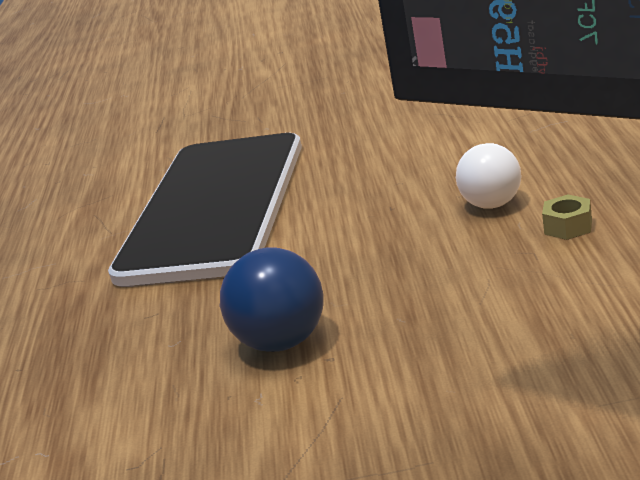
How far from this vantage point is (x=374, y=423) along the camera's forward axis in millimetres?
383

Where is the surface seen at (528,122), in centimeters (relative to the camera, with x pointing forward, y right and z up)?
(58.5, 10.8, 6.1)

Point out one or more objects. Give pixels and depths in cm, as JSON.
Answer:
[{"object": "nut", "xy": [567, 217], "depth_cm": 46.5}]

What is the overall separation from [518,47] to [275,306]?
14.9cm

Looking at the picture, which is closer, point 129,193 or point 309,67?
point 129,193

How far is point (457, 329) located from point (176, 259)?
0.142 meters

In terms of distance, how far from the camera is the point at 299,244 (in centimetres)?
51.2

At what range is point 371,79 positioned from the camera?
2.259ft

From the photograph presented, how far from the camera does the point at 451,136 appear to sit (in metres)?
0.588

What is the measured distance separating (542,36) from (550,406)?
0.134 meters

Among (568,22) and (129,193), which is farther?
(129,193)

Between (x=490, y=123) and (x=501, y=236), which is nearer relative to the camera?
(x=501, y=236)

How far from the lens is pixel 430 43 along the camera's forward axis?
12.65 inches

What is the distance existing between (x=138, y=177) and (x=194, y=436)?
25.2 cm

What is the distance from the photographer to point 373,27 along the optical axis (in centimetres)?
78.2

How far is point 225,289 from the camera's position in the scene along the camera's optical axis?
16.58 inches

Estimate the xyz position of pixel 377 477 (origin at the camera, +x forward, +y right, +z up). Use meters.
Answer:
(0.358, 0.018, -0.076)

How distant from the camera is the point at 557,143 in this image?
0.555 metres
